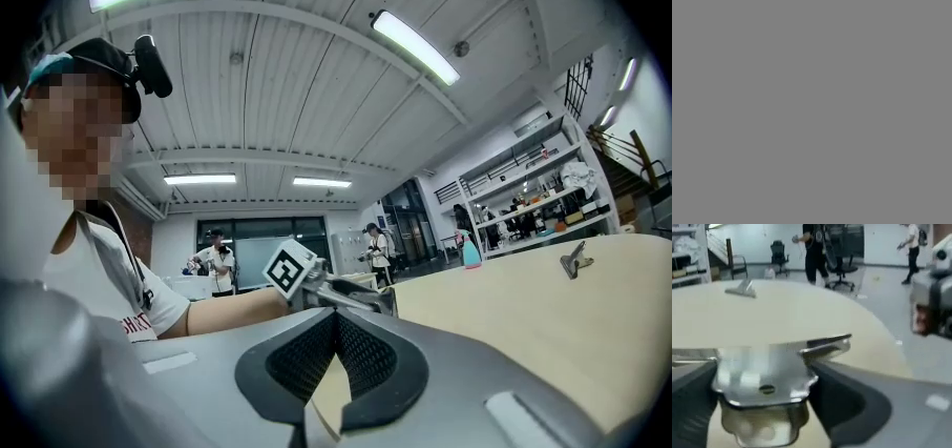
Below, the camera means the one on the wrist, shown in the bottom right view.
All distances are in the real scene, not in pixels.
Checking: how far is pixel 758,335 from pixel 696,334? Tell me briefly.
I get 15.7 centimetres.

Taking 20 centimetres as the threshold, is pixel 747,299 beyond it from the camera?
Yes

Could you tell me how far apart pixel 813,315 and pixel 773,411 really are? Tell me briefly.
Around 33.7 centimetres, point to point.

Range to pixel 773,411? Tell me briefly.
Roughly 9.7 centimetres.

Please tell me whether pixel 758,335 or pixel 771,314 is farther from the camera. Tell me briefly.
My answer is pixel 771,314.

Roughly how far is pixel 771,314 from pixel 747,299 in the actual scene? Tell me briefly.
I'd say 16.5 centimetres.

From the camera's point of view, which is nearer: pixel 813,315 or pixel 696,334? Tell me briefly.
Pixel 696,334 is closer to the camera.

